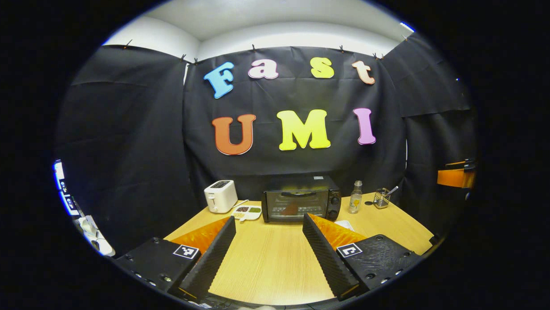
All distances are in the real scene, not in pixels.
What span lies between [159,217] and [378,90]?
6.241 feet

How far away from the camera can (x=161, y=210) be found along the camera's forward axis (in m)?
0.641

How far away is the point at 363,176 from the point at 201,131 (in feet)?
3.861

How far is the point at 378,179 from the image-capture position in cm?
84.0

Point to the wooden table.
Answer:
[271, 265]

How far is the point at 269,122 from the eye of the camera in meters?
0.898

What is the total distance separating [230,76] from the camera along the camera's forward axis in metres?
0.882

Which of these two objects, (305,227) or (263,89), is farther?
(263,89)

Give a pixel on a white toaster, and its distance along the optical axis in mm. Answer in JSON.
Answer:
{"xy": [221, 196], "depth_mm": 651}

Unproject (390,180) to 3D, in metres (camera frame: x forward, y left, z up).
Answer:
(0.821, -0.909, -0.223)

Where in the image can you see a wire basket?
(380,198)

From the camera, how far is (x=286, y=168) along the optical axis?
2.922ft

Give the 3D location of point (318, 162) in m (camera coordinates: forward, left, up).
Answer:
(0.877, -0.279, -0.054)

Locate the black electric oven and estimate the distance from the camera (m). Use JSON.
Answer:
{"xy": [300, 199], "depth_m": 0.539}

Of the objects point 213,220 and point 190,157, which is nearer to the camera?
point 213,220

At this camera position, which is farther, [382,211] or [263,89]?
[263,89]

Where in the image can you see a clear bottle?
(355, 203)

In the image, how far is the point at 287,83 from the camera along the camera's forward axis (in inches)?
34.60

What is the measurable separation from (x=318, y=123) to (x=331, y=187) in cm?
52.5

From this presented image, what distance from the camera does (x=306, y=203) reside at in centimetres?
53.8

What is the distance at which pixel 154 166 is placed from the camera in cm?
64.7

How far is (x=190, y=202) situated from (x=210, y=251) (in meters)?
1.024
